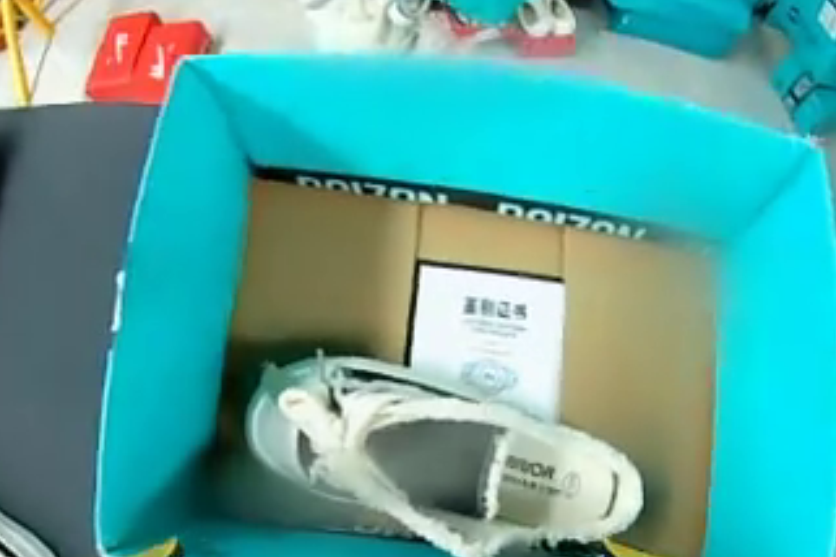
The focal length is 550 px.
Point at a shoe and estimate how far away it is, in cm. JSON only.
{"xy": [524, 472], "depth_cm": 35.5}
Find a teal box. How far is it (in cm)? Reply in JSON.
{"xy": [738, 186], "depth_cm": 30.7}
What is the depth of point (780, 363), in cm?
30.1
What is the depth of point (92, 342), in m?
0.417
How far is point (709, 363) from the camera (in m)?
0.382
